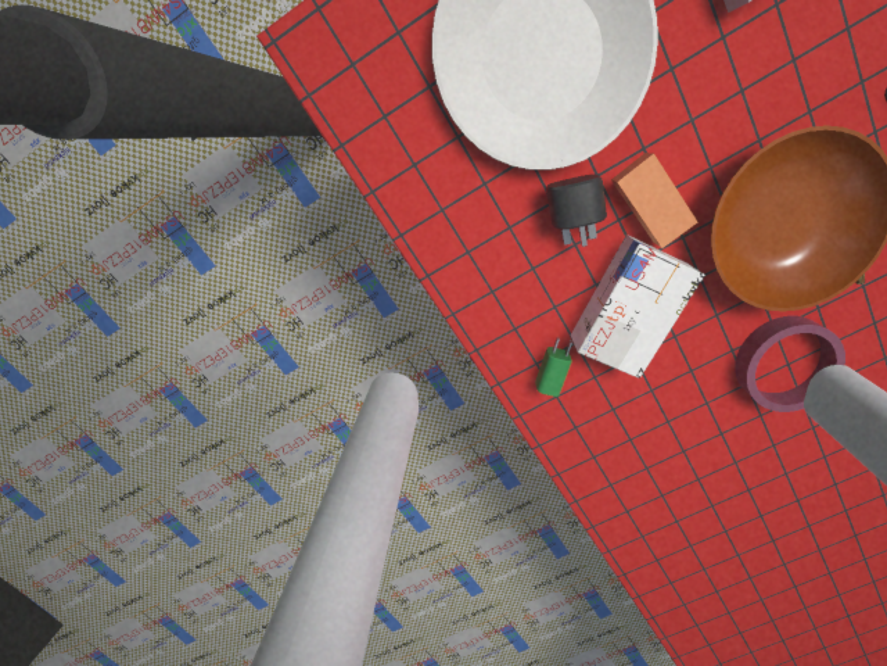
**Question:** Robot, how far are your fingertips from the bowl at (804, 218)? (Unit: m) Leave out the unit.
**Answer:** 0.405

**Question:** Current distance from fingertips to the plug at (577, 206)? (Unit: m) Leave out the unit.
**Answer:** 0.284

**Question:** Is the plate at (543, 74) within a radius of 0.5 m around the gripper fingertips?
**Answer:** yep

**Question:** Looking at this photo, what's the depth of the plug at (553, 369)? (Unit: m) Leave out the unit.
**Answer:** 0.455

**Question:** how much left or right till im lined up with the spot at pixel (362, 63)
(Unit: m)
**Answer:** left: 0.127

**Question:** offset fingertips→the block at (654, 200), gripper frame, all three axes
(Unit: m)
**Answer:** right: 0.108, then up: 0.006, then forward: 0.302

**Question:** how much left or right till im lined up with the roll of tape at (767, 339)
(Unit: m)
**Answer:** right: 0.227

